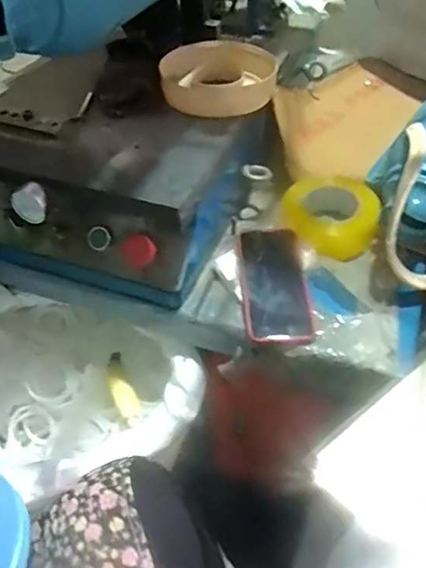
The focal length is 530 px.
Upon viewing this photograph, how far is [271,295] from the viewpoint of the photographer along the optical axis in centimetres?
64.8

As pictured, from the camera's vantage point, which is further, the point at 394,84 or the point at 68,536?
the point at 394,84

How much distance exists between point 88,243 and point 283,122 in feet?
1.240

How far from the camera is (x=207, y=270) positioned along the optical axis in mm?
691

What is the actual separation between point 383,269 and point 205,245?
0.236 metres

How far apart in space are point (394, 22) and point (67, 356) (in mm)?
895

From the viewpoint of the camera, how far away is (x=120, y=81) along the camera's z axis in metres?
0.713

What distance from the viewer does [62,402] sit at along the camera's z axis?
0.717m

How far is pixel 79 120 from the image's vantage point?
0.670 metres

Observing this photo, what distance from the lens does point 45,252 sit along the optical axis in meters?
0.683

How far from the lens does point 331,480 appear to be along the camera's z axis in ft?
1.614

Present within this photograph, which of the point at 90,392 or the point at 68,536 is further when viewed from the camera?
the point at 90,392

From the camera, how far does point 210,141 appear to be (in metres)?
0.632

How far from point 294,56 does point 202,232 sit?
1.491 feet

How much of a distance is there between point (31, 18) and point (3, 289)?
433 mm

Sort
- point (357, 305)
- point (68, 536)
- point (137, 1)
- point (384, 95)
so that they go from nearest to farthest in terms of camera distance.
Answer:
point (68, 536), point (137, 1), point (357, 305), point (384, 95)

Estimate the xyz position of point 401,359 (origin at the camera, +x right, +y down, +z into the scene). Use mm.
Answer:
(209, 83, 595)

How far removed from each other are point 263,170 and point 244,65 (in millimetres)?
147

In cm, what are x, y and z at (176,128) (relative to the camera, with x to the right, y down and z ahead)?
(-4.7, -19.7, 66.0)

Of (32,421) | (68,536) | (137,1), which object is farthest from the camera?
(32,421)

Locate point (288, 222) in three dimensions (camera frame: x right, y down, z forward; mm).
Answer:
(103, -85, 722)

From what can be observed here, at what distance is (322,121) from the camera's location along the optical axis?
1.006 meters

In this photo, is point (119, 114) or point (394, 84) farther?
point (394, 84)
